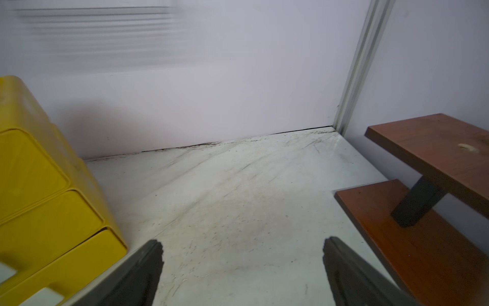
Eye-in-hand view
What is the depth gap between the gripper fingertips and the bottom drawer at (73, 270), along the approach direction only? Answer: Something like 0.068 metres.
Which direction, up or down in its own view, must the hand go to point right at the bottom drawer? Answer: Down, as the camera sees it.
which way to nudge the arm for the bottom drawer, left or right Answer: Looks like left.
